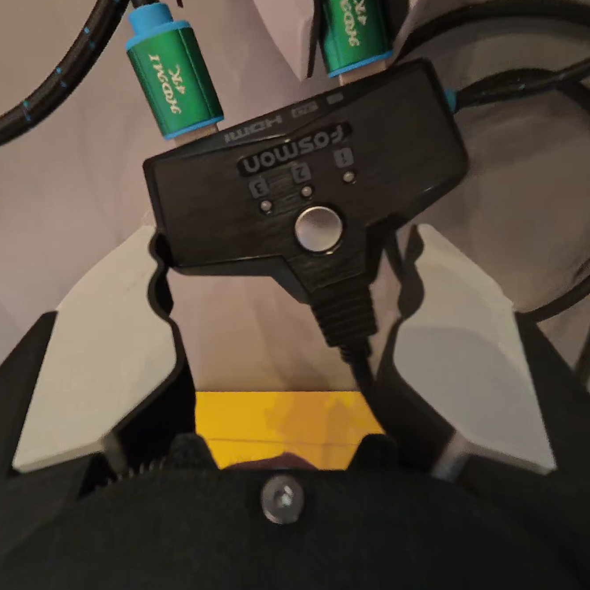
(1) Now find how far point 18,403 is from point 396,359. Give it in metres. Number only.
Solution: 0.072
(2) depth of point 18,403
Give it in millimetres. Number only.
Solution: 67
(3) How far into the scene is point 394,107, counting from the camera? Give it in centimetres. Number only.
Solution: 9.6
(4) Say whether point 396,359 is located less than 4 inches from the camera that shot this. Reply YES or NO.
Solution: YES
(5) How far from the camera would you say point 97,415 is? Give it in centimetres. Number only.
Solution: 6.6
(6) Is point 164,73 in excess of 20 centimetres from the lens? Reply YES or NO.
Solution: NO
